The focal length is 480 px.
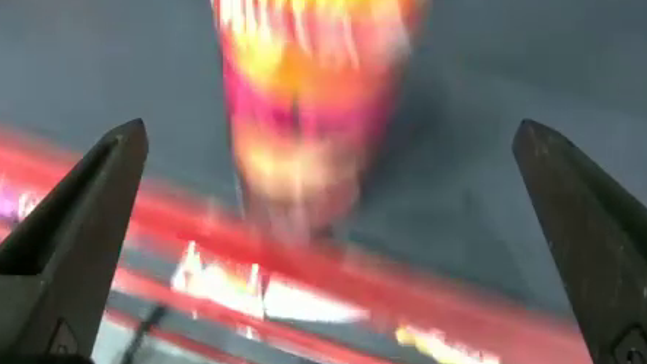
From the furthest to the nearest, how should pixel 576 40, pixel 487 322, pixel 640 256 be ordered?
1. pixel 576 40
2. pixel 487 322
3. pixel 640 256

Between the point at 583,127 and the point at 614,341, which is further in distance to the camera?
the point at 583,127

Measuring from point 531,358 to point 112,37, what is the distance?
29.2 cm

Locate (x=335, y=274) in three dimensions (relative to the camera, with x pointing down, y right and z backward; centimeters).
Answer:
(4.5, 0.6, -23.9)

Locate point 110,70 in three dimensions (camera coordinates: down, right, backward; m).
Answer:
(-0.067, -0.128, -0.277)

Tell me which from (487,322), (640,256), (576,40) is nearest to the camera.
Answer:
(640,256)

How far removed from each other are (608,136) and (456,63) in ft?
0.314

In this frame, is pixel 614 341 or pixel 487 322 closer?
pixel 614 341

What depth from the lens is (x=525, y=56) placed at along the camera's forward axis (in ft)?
1.023

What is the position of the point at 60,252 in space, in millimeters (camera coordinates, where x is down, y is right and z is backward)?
(12, -44, -79)

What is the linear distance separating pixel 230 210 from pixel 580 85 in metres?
0.228

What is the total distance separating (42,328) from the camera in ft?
0.236

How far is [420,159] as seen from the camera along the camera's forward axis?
0.884ft

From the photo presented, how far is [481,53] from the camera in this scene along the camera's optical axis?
309mm

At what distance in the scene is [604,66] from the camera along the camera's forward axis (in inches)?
12.35

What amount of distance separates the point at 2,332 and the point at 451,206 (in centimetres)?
22.3

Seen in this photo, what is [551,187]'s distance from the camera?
0.366 ft

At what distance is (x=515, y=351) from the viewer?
0.236 m

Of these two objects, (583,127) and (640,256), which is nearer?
(640,256)

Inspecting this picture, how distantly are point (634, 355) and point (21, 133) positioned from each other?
28.1 centimetres

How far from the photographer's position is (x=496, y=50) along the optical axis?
1.022 ft

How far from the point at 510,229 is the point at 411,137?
0.071 meters

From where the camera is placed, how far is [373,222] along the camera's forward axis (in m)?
0.250
